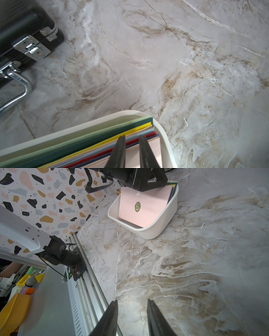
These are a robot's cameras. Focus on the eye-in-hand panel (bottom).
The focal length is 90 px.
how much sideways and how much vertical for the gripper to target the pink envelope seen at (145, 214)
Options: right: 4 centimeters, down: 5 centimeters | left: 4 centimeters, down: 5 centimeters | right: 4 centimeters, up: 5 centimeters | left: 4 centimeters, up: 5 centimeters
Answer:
right: 4 centimeters, up: 5 centimeters
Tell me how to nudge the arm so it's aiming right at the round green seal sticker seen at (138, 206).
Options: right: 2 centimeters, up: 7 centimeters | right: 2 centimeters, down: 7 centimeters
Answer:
right: 2 centimeters, up: 7 centimeters
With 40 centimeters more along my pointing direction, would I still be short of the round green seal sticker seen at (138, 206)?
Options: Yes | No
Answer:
No
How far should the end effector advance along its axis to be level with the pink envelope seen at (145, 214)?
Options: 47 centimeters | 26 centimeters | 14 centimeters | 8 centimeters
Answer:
26 centimeters
